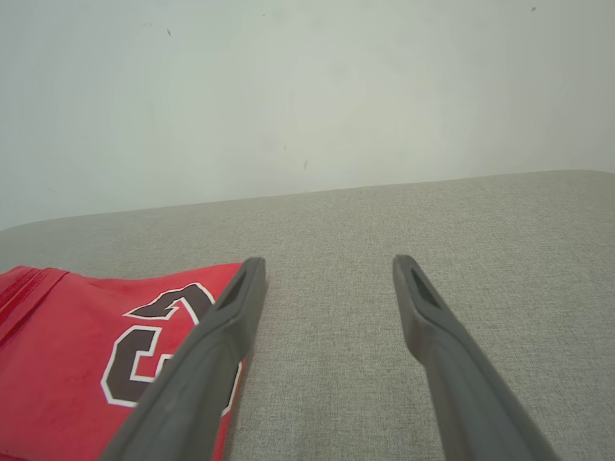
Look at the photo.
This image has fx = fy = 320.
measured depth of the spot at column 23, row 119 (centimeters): 69.5
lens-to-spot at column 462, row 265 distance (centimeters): 25.4
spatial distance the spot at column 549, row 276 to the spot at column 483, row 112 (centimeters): 40.5
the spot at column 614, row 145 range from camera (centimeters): 51.1
